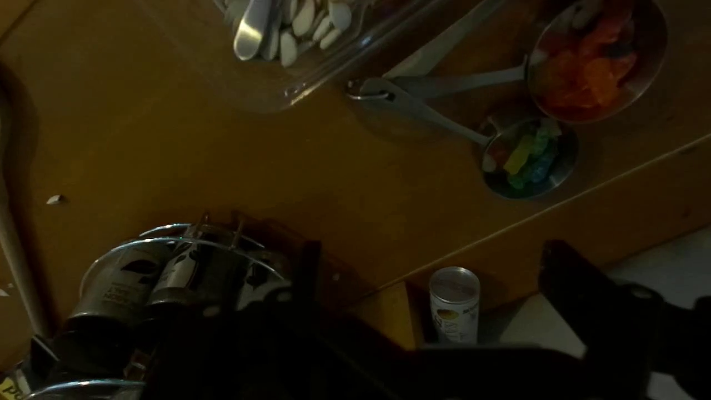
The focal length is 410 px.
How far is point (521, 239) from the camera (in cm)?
33.2
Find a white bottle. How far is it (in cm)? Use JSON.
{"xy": [454, 303], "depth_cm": 31.8}
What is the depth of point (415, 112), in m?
0.233
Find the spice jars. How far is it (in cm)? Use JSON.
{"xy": [178, 275], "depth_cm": 25.6}
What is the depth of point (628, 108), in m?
0.267
